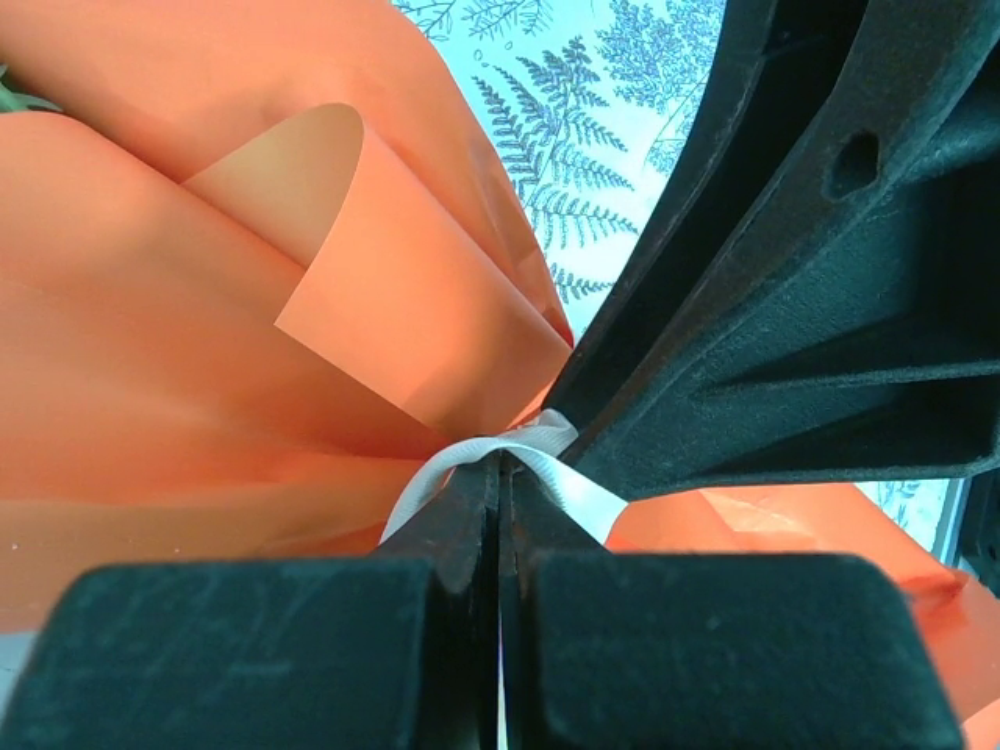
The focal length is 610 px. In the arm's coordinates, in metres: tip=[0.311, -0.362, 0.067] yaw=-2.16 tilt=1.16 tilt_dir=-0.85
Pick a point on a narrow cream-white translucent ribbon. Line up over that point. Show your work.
Narrow cream-white translucent ribbon: at (547, 436)
Spot straight below the gripper: (499, 453)
Offset right in the picture ~ -0.002 m
Offset up in the picture ~ 0.001 m
Picture right, in the arm's axes = (cos(yaw), sin(yaw)) = (cos(-2.16), sin(-2.16)) = (-0.556, -0.831)
Picture up, in the arm's axes = (-sin(yaw), cos(yaw)) = (0.831, -0.556)
Move = offset right * picture right + offset up * picture up = -0.002 * (-0.556, -0.831) + 0.001 * (0.831, -0.556) = (0.002, 0.001) m
New position = tip + move = (0.311, -0.362) + (0.002, 0.001) = (0.313, -0.361) m
Distance to move = sqrt(0.002**2 + 0.001**2) = 0.002 m
Lined up already (within 0.02 m)? 0.002 < 0.02, so yes
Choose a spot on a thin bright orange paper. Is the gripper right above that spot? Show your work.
Thin bright orange paper: at (275, 288)
Spot straight below the gripper: (499, 453)
Offset right in the picture ~ -0.055 m
Offset up in the picture ~ 0.033 m
Picture right, in the arm's axes = (cos(yaw), sin(yaw)) = (cos(-2.16), sin(-2.16)) = (-0.556, -0.831)
Picture up, in the arm's axes = (-sin(yaw), cos(yaw)) = (0.831, -0.556)
Move = offset right * picture right + offset up * picture up = -0.055 * (-0.556, -0.831) + 0.033 * (0.831, -0.556) = (0.058, 0.027) m
New position = tip + move = (0.311, -0.362) + (0.058, 0.027) = (0.369, -0.335) m
Distance to move = sqrt(0.058**2 + 0.027**2) = 0.064 m
Lined up (within 0.02 m)? 0.064 >= 0.02, so no
